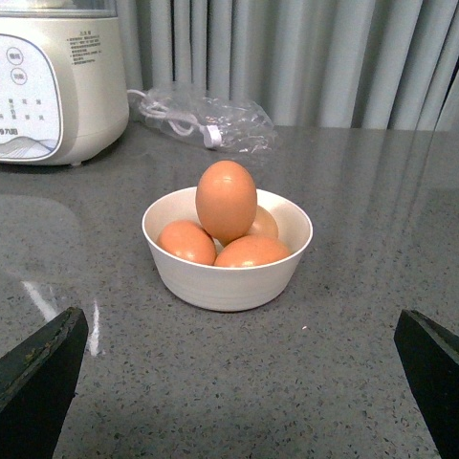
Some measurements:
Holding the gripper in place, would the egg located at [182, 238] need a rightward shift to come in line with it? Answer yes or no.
Yes.
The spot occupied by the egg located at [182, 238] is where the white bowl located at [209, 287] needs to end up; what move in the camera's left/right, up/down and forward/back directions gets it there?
Left: 0.018 meters, up: 0.029 meters, forward: 0.027 meters.
